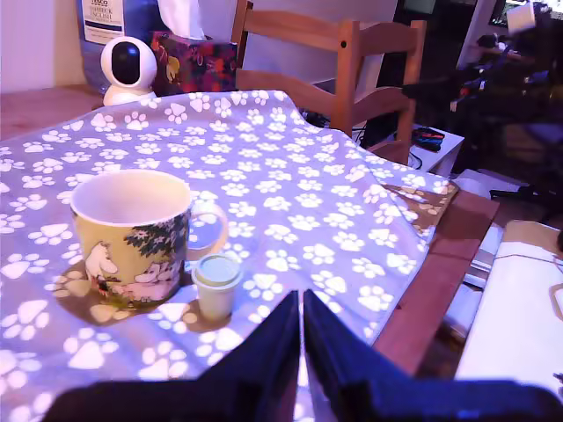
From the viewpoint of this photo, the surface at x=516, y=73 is 39.5 cm away.
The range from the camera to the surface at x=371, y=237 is 42.5 cm.
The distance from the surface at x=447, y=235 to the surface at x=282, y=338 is 40.5 cm.
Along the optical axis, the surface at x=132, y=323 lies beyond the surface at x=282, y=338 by 18.8 cm.
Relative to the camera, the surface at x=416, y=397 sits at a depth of 5.4 cm.
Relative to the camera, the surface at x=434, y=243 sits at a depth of 43.5 cm.
